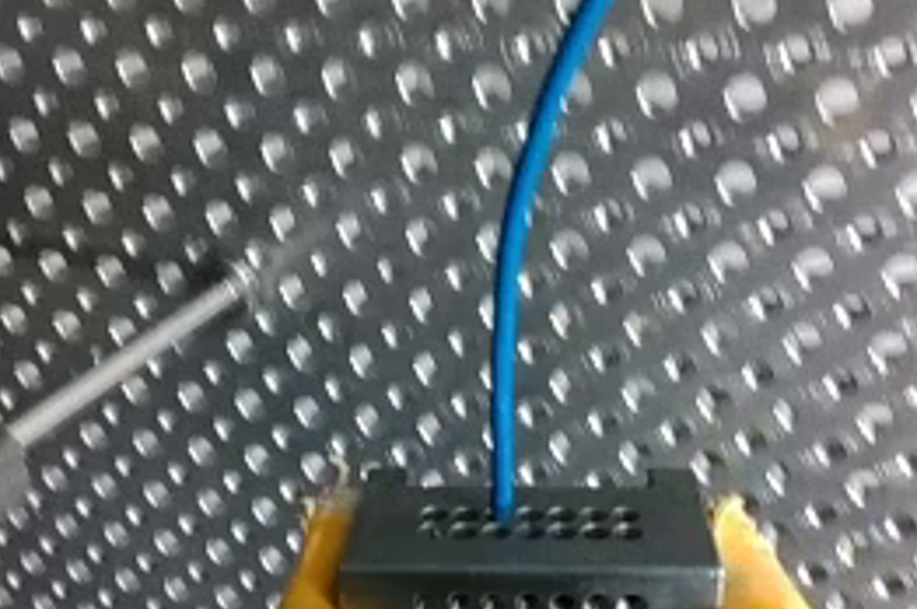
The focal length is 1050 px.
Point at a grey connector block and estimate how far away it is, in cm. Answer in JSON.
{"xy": [582, 579], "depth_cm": 10.7}
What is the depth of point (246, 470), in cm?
33.6
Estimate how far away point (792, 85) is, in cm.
23.5
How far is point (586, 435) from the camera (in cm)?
29.3
